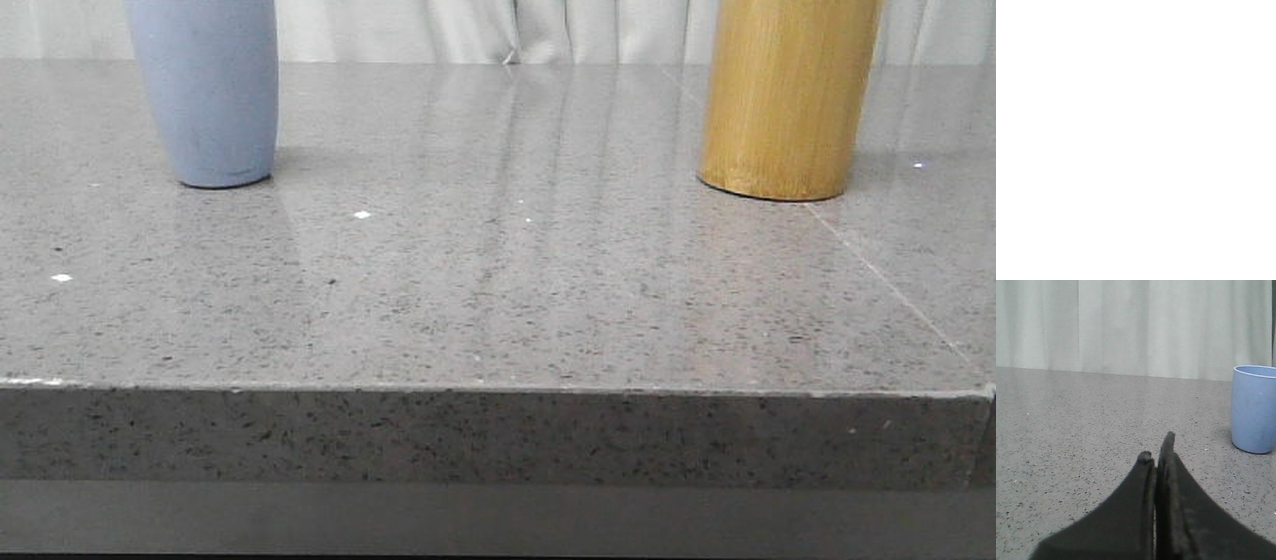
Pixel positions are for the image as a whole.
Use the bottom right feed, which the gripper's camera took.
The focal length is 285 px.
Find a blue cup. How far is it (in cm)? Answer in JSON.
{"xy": [1261, 409], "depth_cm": 34.8}
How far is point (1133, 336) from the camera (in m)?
0.757
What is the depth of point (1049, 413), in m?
0.477
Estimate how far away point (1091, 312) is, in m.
0.730
